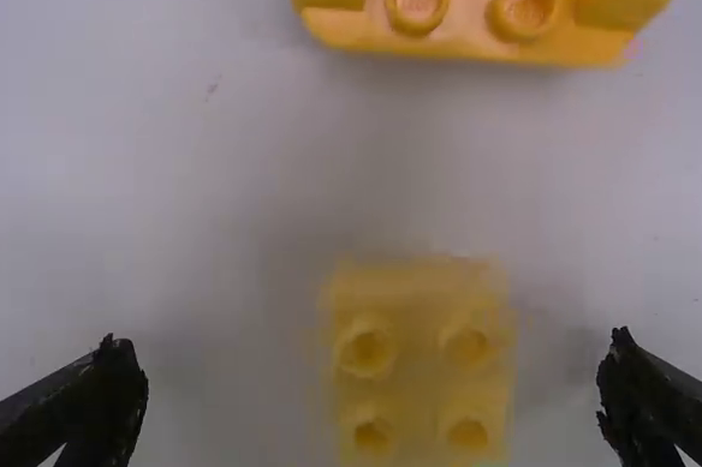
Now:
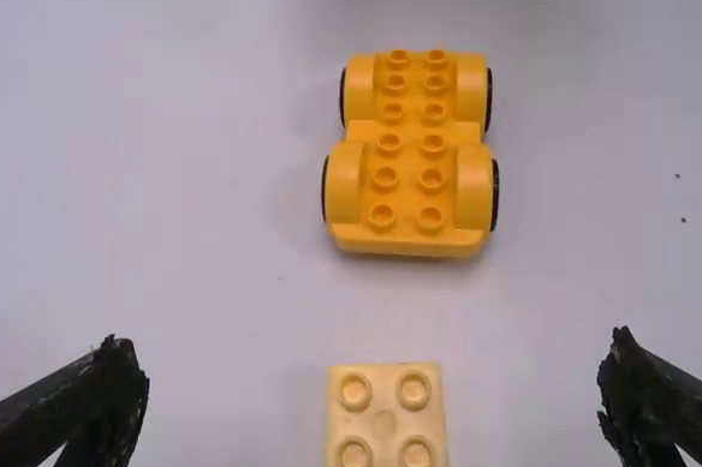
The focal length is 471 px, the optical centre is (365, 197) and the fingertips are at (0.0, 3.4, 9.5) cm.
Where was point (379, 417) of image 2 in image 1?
[411, 380]
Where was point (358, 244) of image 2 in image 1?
[364, 50]
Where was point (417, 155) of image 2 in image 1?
out of view
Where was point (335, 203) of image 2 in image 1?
out of view
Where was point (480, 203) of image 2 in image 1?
out of view
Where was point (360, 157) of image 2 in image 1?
out of view
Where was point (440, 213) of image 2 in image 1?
out of view
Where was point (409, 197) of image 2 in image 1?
out of view
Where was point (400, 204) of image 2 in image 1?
out of view
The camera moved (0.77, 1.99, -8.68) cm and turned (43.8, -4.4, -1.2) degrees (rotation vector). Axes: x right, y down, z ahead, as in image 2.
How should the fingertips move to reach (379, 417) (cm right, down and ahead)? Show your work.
Same point in image 1: (411, 380)
Lens distortion: small
Without the rotation = (411, 380) rotated by (-43.8, 4.4, 1.2) degrees = (515, 1230)
Parallax in y = 1230 - 417 = 813 px
Pixels from centre = 1230 - 197 = 1033 px
Depth = (focal length * move down - pixels from centre * move ahead) / parallax = (471 * 1.99 - 1033 * (-8.68)) / 813 = (937.29 - (-8966.44)) / 813 = 9903.73 / 813 = 12.2 cm
Right of the camera = (x - centre x) * depth / focal length = (379 - 365) * 12.2 / 471 = 0.4 cm
Down from the camera = (y - centre y) * depth / focal length = (417 - 197) * 12.2 / 471 = 5.7 cm
Offset = (right, down, depth) - fingertips = (0.4, 5.7, 12.2) - (0.0, 3.4, 9.5) = (0.4, 2.3, 2.7) cm
Is that point where the fingertips would close? no
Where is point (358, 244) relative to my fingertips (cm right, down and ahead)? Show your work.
Same point in image 1: (364, 50)
Lens distortion: small
Without the rotation = (364, 50) rotated by (-43.8, 4.4, 1.2) degrees = (402, 432)
Parallax in y = 432 - 244 = 188 px
Pixels from centre = 432 - 197 = 235 px
Depth = (focal length * move down - pixels from centre * move ahead) / parallax = (471 * 1.99 - 235 * (-8.68)) / 188 = (937.29 - (-2039.8)) / 188 = 2977.09 / 188 = 15.8 cm
Right of the camera = (x - centre x) * depth / focal length = (358 - 365) * 15.8 / 471 = -0.2 cm
Down from the camera = (y - centre y) * depth / focal length = (244 - 197) * 15.8 / 471 = 1.6 cm
Offset = (right, down, depth) - fingertips = (-0.2, 1.6, 15.8) - (0.0, 3.4, 9.5) = (-0.2, -1.8, 6.3) cm
Is that point where the fingertips would close? no
